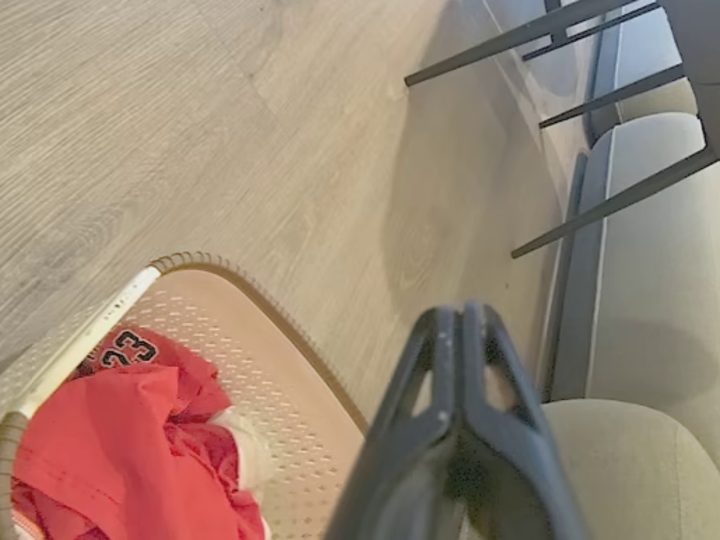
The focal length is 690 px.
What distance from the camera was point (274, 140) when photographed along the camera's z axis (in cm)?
81.5

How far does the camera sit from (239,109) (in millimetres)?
783

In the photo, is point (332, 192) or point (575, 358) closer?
point (332, 192)

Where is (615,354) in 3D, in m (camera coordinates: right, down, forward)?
(0.447, 0.149, 1.150)

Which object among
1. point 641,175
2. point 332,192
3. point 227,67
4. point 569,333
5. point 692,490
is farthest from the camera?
point 641,175

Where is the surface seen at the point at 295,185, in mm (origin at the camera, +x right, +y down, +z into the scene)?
(-74, -102, 824)

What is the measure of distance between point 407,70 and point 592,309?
0.58 meters

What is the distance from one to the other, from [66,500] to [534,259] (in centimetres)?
105.9

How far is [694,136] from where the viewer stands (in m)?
1.59

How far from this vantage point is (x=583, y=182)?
169.9 cm

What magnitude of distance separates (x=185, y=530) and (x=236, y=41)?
0.55m

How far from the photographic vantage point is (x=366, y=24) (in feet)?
3.45

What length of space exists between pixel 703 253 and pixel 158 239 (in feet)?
3.42

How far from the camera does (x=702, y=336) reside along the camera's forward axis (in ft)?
3.58

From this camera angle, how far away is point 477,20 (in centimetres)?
142.6

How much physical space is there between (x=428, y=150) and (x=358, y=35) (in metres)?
0.21

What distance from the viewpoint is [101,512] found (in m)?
0.47

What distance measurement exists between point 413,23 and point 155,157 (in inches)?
26.23

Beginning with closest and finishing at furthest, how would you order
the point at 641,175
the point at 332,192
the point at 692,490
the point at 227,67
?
the point at 692,490 → the point at 227,67 → the point at 332,192 → the point at 641,175

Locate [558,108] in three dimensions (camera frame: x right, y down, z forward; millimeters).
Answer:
(530, -439, 1754)

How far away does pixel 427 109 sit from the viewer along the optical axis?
1.15 m

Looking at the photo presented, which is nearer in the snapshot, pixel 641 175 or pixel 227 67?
pixel 227 67

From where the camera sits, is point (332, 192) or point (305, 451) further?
point (332, 192)
